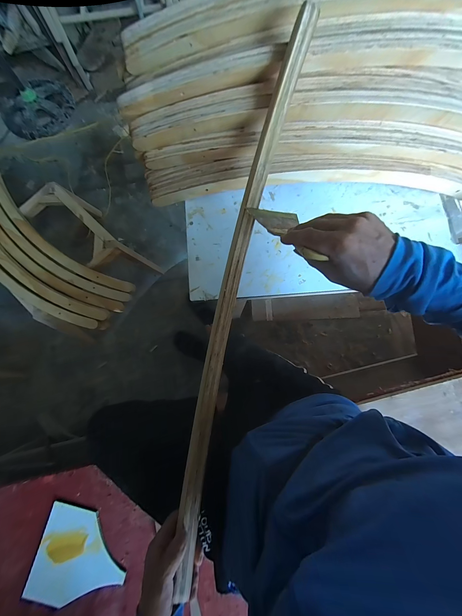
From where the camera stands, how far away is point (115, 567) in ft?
1.598

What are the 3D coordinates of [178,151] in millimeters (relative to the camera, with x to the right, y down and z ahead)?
(-118, -346, 493)

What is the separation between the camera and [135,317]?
126.1 centimetres

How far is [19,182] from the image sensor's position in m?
1.452

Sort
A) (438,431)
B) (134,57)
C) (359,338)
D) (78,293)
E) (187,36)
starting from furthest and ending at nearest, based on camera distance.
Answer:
(359,338)
(78,293)
(438,431)
(134,57)
(187,36)

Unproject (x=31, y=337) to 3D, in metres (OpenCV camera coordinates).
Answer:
(-1.137, 0.166, 1.272)

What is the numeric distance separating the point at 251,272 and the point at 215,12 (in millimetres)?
465

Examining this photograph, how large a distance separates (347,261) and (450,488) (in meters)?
0.215

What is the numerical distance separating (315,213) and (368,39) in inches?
11.17

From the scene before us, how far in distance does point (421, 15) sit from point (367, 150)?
0.696ft

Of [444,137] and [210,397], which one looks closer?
[210,397]

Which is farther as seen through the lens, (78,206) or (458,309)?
(78,206)

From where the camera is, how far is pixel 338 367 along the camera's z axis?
1.247 meters

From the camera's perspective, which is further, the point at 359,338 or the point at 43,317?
the point at 359,338

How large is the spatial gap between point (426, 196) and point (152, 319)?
1227 millimetres

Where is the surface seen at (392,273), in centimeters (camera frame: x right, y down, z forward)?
(17.0, -3.6, 23.9)

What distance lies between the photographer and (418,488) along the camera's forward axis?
20.4 cm

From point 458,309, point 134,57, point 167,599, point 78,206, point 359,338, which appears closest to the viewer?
point 458,309

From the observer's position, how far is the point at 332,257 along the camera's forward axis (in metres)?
0.251

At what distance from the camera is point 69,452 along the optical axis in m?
0.944

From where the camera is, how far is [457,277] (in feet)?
0.757

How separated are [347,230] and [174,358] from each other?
46.72 inches

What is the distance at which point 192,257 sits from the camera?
53.5cm
